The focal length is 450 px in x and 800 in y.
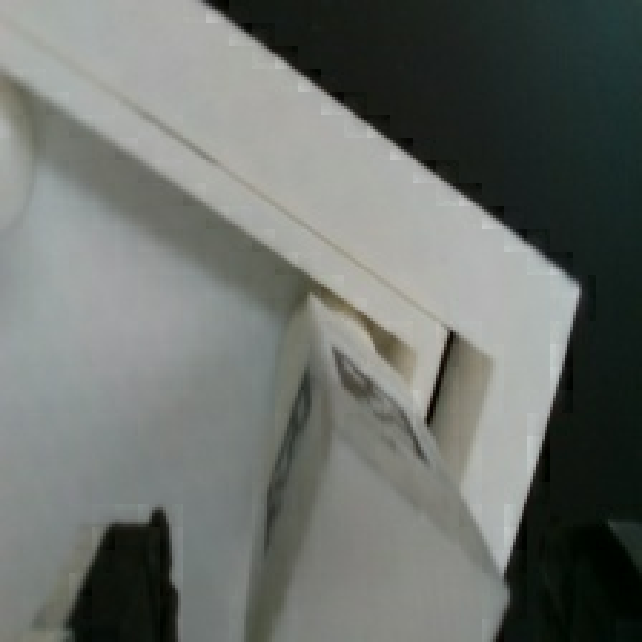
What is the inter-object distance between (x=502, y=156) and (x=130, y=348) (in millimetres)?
128

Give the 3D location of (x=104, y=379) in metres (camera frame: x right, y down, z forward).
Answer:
(-0.072, 0.012, 0.148)

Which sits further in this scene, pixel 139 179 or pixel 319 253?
pixel 139 179

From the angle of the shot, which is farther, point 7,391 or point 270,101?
point 7,391

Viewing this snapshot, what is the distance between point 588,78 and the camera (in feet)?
0.49

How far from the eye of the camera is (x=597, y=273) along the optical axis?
158 mm

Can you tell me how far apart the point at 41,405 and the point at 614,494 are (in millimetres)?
201

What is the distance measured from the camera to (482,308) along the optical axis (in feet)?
0.42

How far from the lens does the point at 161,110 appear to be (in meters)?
0.12

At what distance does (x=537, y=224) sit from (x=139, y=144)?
126mm

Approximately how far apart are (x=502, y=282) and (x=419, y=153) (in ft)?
0.13

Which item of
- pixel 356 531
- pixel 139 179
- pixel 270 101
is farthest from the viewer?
pixel 139 179

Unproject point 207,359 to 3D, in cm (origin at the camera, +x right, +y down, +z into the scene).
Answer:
(-3.9, 0.8, 14.9)

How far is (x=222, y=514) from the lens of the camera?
0.15 m

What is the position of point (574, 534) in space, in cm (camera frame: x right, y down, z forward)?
(4.3, 2.1, 7.9)

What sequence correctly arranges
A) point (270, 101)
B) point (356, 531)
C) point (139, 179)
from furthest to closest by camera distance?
1. point (139, 179)
2. point (270, 101)
3. point (356, 531)

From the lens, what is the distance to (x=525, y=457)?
0.439 feet

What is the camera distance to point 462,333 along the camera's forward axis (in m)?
0.13

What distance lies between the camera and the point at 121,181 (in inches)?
5.58

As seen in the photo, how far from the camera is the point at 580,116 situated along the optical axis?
0.15 metres

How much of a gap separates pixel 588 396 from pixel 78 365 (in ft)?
0.57
